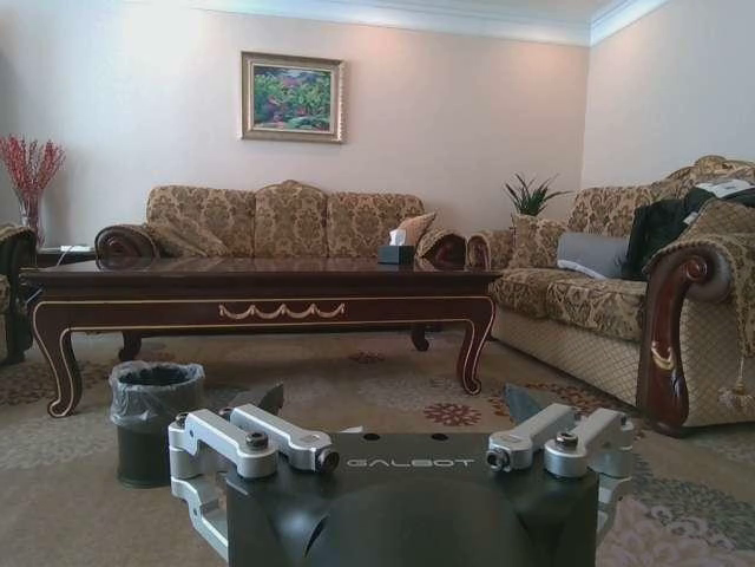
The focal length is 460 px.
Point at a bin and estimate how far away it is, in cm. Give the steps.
Pixel: (153, 419)
Endpoints: (152, 486), (158, 361)
Apparent span = √((158 - 152)² + (486 - 361)²) = 125 px
Real span ≈ 34.2 cm
Depth = focal length · real span / apparent span = 460 · 34.2 / 125 = 125.9 cm
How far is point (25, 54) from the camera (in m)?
3.223
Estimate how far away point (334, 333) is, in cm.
291.2
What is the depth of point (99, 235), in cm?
258.5
